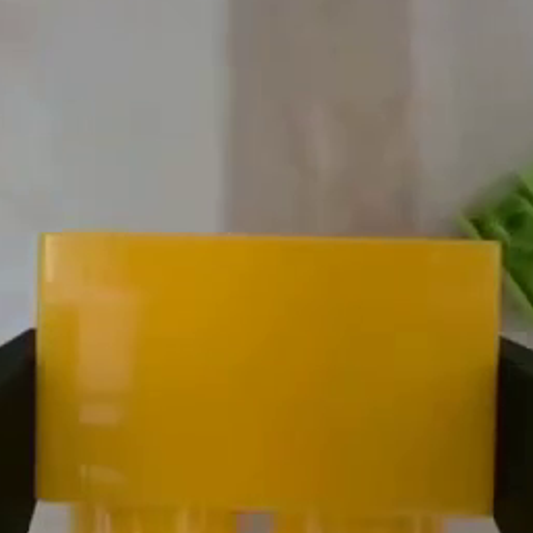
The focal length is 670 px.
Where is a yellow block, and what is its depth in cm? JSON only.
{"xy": [270, 366], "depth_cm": 9.1}
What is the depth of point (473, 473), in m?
0.090
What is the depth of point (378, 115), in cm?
16.5
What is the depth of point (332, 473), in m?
0.090
